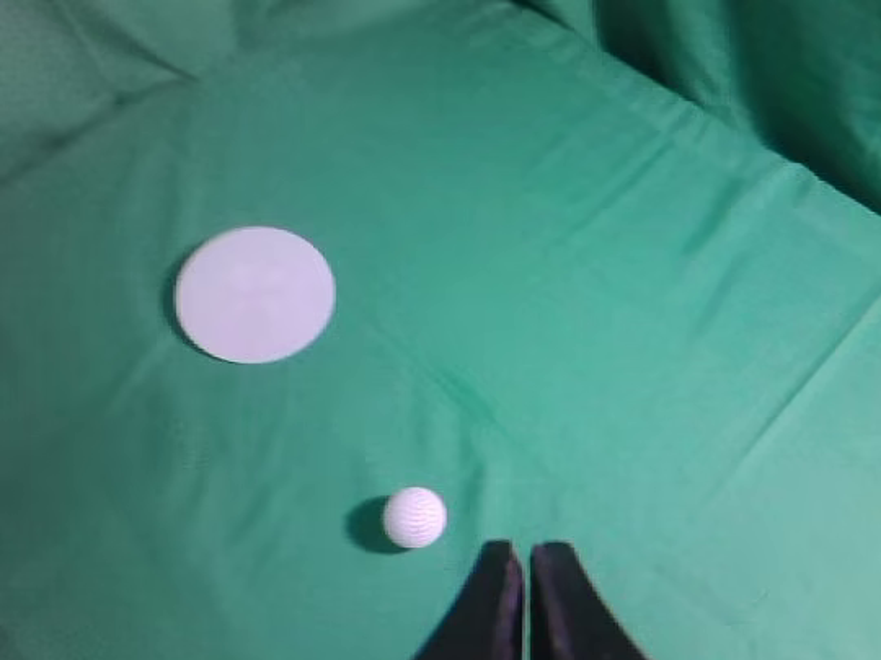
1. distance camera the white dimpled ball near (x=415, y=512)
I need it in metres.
0.52 metres
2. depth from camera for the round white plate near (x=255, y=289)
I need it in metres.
0.65 metres
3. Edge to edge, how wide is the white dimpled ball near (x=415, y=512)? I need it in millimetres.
40 millimetres
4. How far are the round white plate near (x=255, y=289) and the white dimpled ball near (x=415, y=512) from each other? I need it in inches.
10 inches
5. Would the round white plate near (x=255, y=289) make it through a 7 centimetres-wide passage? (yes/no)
no
